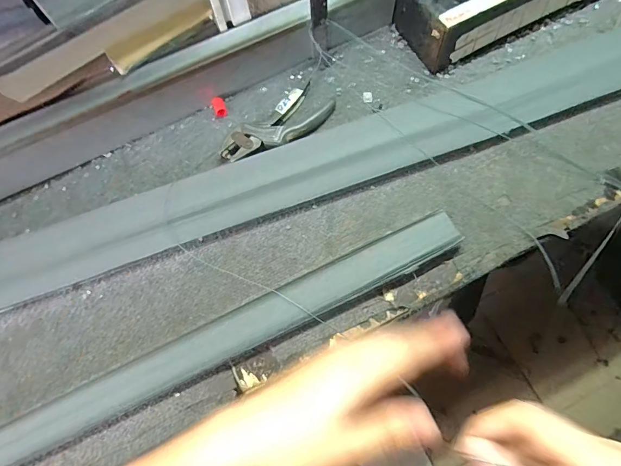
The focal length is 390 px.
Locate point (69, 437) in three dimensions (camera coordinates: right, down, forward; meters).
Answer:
(-0.273, 0.233, 0.442)

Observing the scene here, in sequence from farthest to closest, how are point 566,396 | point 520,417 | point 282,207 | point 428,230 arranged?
point 566,396
point 282,207
point 428,230
point 520,417

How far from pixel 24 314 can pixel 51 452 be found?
0.175 metres

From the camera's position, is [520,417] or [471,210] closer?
[520,417]

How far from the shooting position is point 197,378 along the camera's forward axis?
45.3 cm

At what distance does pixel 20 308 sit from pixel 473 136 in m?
0.645

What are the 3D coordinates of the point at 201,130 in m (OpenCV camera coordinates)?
(-0.163, -0.153, 0.584)

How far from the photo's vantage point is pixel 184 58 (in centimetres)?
54.1

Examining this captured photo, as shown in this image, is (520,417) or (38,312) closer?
(520,417)

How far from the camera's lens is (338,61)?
60.4cm

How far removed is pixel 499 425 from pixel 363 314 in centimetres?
26.8

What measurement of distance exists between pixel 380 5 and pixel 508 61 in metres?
0.213

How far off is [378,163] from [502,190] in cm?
17.0

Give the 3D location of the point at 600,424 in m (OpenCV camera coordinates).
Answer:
(0.963, 0.637, 1.295)

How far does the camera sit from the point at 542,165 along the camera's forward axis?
21.23 inches

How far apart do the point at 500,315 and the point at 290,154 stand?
1.199 m

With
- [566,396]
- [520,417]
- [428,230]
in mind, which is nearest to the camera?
[520,417]

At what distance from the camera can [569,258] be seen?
1460 mm

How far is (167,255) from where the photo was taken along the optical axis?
0.511m

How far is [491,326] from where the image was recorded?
141.4 cm

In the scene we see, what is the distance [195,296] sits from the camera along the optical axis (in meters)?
0.494

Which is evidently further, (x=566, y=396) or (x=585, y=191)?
(x=566, y=396)

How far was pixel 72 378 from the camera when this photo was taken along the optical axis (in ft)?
1.538
